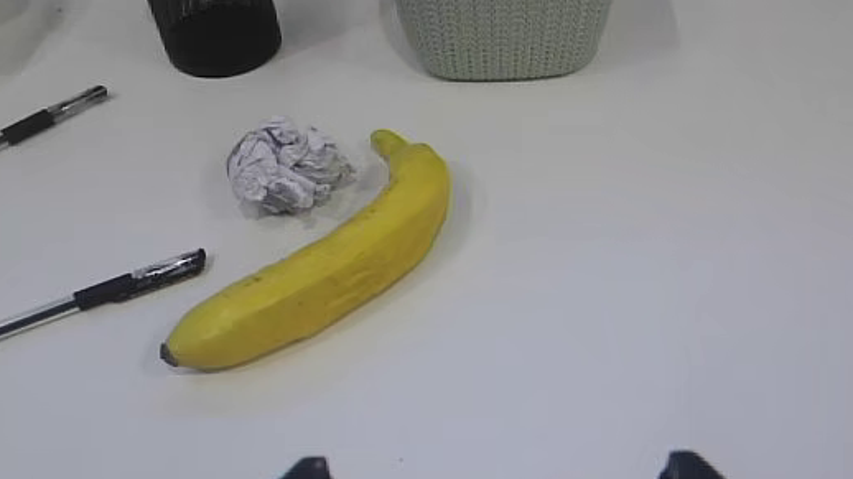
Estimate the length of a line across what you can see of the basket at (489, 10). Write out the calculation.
True span ≈ 13.3 cm
Edges: (399, 12), (608, 12)
Span in pixels = 608 − 399 = 209 px
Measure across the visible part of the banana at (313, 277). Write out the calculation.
True span ≈ 16.4 cm
Edges: (219, 369), (438, 157)
Span in pixels = √((438 − 219)² + (369 − 157)²) = 305 px
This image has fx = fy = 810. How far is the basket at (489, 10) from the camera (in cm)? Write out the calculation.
Depth = focal length × true span ÷ span in pixels = 810 × 13.3 ÷ 209 = 51.5 cm
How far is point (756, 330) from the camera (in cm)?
41.1
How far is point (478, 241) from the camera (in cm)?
45.4
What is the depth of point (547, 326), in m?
0.415
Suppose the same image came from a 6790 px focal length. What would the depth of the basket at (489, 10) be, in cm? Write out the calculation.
Depth = focal length × true span ÷ span in pixels = 6790 × 13.3 ÷ 209 = 432.1 cm
